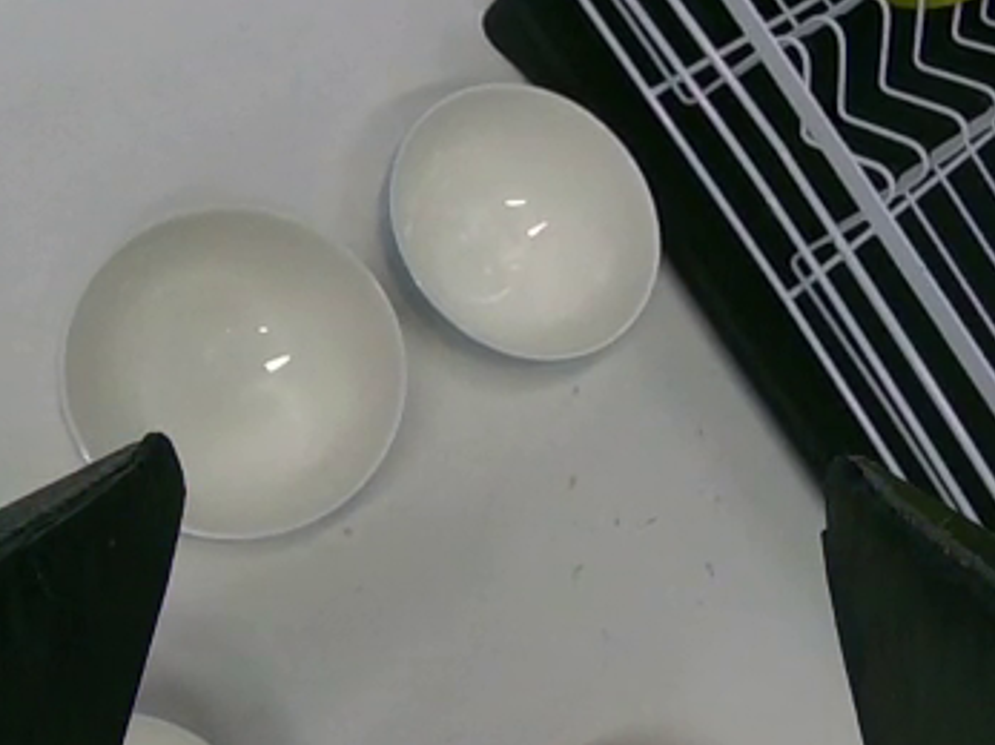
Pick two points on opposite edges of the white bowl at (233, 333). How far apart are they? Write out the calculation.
Real size: about 11.6 cm
Opposite edges: (103, 270), (375, 472)
Apparent size = sqrt((375 - 103)^2 + (472 - 270)^2) = 339 px
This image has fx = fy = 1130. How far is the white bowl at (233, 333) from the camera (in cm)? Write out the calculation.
Distance = focal length * real size / apparent size = 1130 * 11.6 / 339 = 38.7 cm
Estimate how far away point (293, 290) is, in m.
0.419
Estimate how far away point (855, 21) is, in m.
0.568
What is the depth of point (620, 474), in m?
0.510
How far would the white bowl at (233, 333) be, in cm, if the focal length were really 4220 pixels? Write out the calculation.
Distance = focal length * real size / apparent size = 4220 * 11.6 / 339 = 144.4 cm
